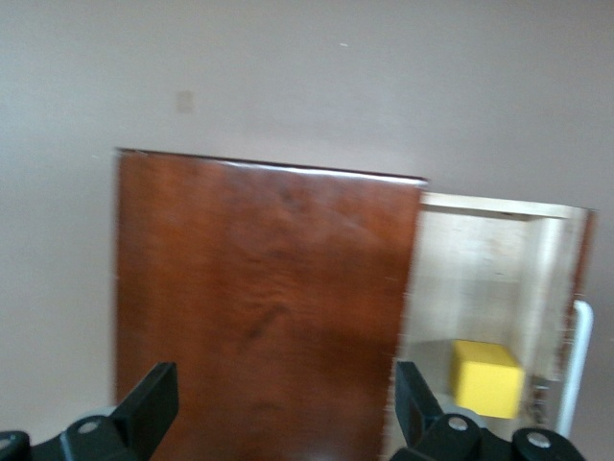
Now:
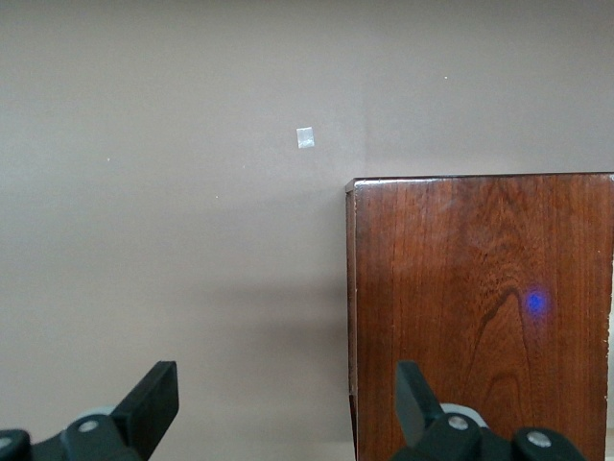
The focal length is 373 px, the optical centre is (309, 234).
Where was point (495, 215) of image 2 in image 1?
[268, 214]
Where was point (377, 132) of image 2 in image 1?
[261, 102]
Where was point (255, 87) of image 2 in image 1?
[139, 41]
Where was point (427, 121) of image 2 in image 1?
[317, 95]
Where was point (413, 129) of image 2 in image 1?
[300, 103]
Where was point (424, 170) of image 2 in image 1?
[309, 153]
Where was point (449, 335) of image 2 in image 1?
[208, 346]
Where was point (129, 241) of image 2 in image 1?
[15, 190]
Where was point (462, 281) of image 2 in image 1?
[225, 287]
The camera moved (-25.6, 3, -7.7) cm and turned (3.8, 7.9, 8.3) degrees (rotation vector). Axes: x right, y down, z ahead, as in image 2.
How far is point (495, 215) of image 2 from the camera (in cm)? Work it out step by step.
In image 1: (268, 214)
Lens distortion: small
Without the rotation = (268, 214) rotated by (-3.8, -7.9, -8.3) degrees = (214, 249)
Shift in x = 214 - 495 = -281 px
Pixels from centre = 214 - 309 = -95 px
Depth = (focal length · move right - pixels from centre · move ahead) / shift = (373 · (-25.6) - (-95) · (-7.7)) / (-281) = (-9548.8 - 731.5) / (-281) = -10280.3 / (-281) = 36.6 cm
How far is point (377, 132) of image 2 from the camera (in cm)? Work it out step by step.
In image 1: (261, 102)
Lens distortion: small
Without the rotation = (261, 102) rotated by (-3.8, -7.9, -8.3) degrees = (192, 138)
Shift in x = 192 - 377 = -185 px
Pixels from centre = 192 - 309 = -117 px
Depth = (focal length · move right - pixels from centre · move ahead) / shift = (373 · (-25.6) - (-117) · (-7.7)) / (-185) = (-9548.8 - 900.9) / (-185) = -10449.7 / (-185) = 56.5 cm
